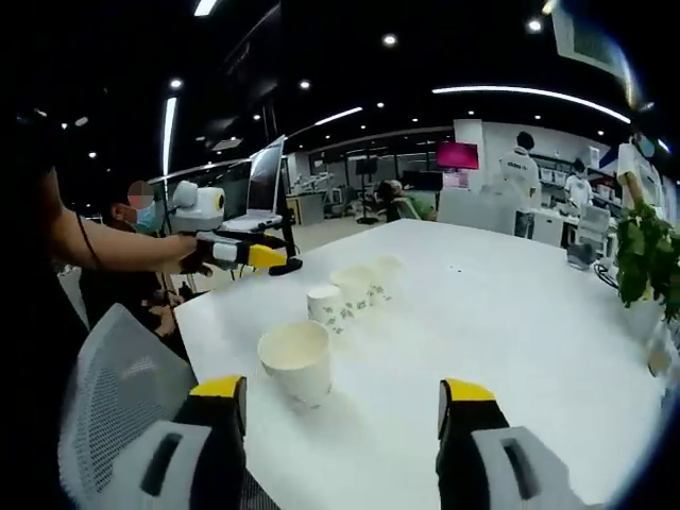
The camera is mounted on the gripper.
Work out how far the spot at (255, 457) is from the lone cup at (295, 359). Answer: 13 cm
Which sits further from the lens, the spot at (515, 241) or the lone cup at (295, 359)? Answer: the spot at (515, 241)
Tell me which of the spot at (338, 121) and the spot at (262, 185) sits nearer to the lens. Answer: the spot at (262, 185)
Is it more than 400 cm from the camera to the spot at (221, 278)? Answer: no
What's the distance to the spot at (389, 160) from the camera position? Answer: 480 cm
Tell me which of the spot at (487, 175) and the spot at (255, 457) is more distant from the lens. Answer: the spot at (487, 175)
